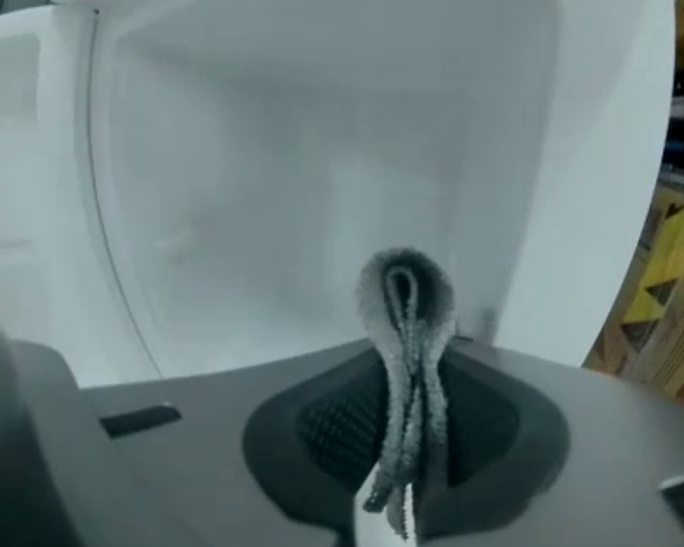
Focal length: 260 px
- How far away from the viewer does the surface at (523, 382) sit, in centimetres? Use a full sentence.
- The camera sees the surface at (523, 382) at a depth of 6.4 cm.
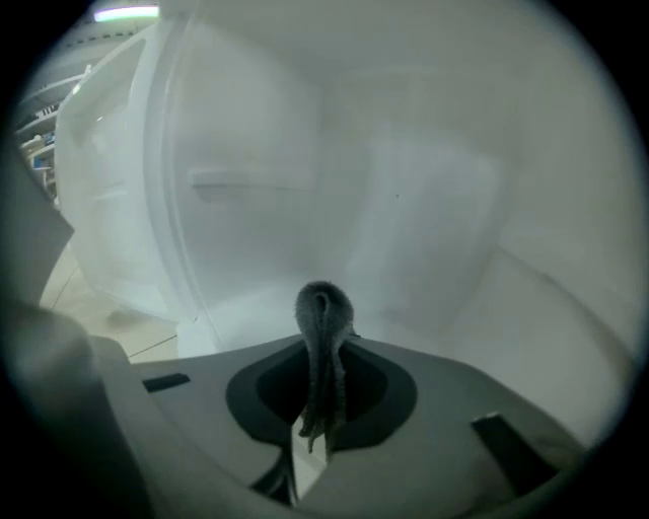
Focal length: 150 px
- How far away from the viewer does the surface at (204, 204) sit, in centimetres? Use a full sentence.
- The camera sees the surface at (204, 204) at a depth of 10.6 cm.
